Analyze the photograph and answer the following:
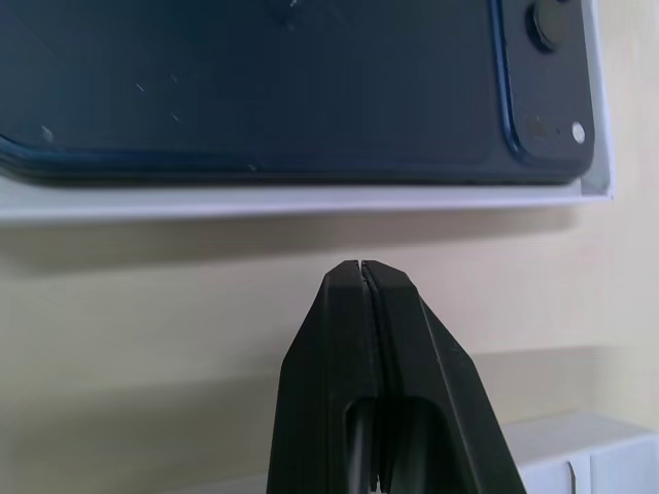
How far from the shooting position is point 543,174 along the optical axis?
14.1cm

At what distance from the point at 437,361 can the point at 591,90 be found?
15.2cm

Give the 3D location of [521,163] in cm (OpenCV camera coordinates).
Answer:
(6.6, -2.8, 13.6)

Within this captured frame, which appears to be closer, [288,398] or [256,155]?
[288,398]

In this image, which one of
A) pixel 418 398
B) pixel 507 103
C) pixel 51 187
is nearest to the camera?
pixel 418 398

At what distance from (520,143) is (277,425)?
122 millimetres

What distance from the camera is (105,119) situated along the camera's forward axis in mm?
82

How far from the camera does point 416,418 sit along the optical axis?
0.06m

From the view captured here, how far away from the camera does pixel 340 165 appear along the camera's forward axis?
0.339ft

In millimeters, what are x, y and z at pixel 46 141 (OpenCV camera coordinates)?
(-54, -20, 78)

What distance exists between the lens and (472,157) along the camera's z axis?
0.415 ft

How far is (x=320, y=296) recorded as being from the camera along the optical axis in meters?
0.07

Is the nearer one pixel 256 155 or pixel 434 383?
pixel 434 383

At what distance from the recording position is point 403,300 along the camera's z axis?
0.240 ft

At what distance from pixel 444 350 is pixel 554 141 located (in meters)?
0.11

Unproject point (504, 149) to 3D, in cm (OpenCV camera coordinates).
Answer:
(5.9, -3.2, 13.3)

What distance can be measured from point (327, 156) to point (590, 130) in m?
0.11

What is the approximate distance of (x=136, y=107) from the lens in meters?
0.08

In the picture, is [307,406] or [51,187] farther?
[51,187]

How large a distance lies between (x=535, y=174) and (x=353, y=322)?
0.345 feet

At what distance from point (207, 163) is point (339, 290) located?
0.04 m

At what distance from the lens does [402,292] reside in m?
0.07

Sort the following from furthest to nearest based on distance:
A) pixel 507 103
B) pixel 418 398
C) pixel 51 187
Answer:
1. pixel 507 103
2. pixel 51 187
3. pixel 418 398
